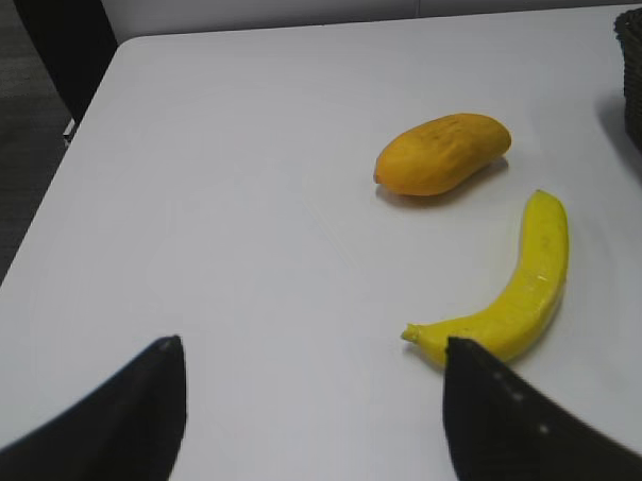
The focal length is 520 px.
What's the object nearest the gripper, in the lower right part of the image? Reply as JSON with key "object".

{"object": "banana"}

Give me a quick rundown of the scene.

A white tabletop holds a yellow banana and an orange-yellow oval fruit that looks like a mango, both on the right side. Part of a dark object shows at the right edge, and the left half of the table is empty. Two dark gripper fingers show at the bottom of the frame.

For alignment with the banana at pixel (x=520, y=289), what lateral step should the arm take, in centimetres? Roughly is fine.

right 14 centimeters

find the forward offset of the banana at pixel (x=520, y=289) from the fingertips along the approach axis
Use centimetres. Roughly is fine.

21 centimeters

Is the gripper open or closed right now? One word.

Open

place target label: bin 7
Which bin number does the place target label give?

The label gives bin 7.

